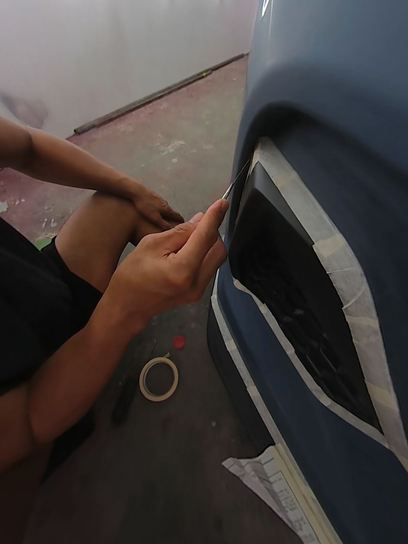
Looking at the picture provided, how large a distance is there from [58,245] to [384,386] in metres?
0.562

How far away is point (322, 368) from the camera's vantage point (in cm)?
24.4

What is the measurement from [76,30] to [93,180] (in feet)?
4.878

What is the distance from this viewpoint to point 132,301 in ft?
0.586

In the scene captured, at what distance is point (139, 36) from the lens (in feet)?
4.506

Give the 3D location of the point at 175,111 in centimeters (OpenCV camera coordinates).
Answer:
(-22.1, -125.2, 145.3)

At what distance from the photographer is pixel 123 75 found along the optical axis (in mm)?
1387

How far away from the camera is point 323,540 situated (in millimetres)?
232

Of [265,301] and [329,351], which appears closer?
[329,351]

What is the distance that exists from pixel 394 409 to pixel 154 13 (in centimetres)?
236.2

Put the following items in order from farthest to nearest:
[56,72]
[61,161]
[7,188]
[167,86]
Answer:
[167,86], [56,72], [7,188], [61,161]

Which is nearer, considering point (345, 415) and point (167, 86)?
point (345, 415)

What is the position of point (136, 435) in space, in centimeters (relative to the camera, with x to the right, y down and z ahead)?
(-16.9, 40.9, 46.7)

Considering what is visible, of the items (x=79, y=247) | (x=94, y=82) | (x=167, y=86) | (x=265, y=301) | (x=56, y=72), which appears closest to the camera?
(x=265, y=301)

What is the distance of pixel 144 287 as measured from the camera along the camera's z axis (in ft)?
0.549

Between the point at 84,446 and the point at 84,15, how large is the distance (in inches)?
81.70

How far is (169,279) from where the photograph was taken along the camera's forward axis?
0.513 feet

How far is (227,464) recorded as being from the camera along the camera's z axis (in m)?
0.342

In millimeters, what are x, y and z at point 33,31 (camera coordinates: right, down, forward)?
(-881, -1238, 961)

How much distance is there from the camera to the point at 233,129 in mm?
1265

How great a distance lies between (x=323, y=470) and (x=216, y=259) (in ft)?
0.974

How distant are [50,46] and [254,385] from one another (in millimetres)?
1860

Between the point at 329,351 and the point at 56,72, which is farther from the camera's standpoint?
the point at 56,72
